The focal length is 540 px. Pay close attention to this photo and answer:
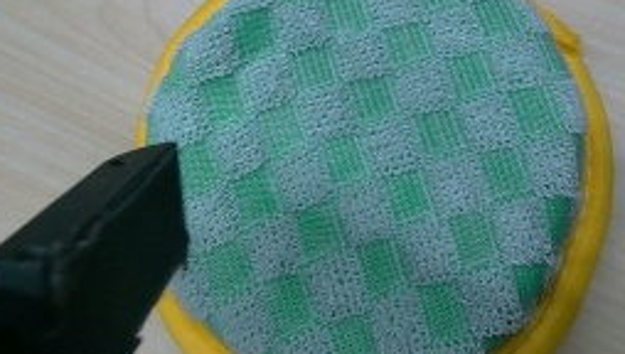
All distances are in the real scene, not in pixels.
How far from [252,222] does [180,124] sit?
0.091ft

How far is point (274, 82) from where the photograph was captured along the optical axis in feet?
0.399

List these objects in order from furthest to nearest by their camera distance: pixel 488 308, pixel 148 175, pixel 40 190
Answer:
pixel 40 190
pixel 488 308
pixel 148 175

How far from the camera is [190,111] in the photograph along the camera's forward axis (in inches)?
4.83

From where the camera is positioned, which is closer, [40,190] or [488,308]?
[488,308]

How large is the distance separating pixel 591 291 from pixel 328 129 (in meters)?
0.079

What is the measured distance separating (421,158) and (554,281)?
0.129ft

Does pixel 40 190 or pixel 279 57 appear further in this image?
pixel 40 190

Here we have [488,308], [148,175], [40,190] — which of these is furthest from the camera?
[40,190]

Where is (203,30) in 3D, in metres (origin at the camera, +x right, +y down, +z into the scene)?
(-0.025, -0.034, 0.125)

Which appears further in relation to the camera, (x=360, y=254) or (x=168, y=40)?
(x=168, y=40)

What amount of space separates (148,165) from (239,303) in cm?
4.4

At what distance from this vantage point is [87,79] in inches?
6.58

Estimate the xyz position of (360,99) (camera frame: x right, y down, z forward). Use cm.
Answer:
(1.1, -1.7, 11.8)

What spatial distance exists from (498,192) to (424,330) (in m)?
0.032

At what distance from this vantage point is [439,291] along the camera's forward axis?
0.109m

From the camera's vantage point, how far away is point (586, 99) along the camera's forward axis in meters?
0.126

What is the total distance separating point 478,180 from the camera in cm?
11.1

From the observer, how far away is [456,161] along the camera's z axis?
112mm

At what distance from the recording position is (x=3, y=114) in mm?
169

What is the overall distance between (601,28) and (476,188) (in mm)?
75

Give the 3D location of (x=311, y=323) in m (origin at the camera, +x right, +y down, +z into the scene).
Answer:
(0.000, 0.030, 0.113)

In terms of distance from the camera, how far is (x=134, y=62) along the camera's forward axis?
0.166 metres
